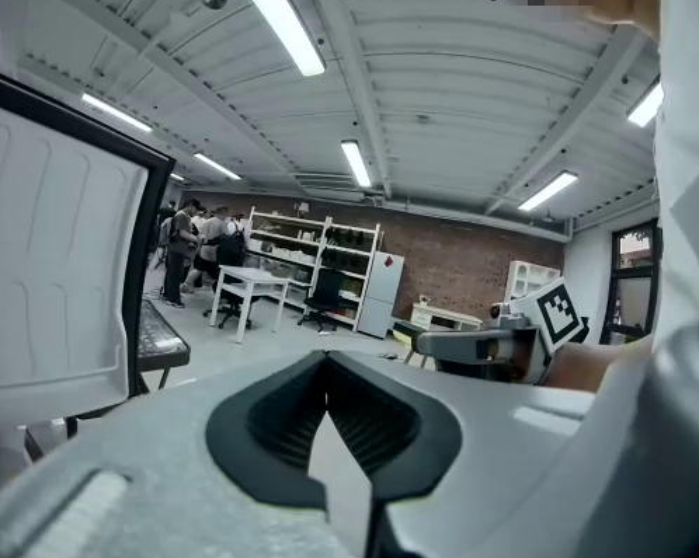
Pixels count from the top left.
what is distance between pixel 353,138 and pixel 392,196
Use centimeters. 175.0 cm.
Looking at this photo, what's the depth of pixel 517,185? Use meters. 2.572 m.
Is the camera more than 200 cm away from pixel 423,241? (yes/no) Yes.
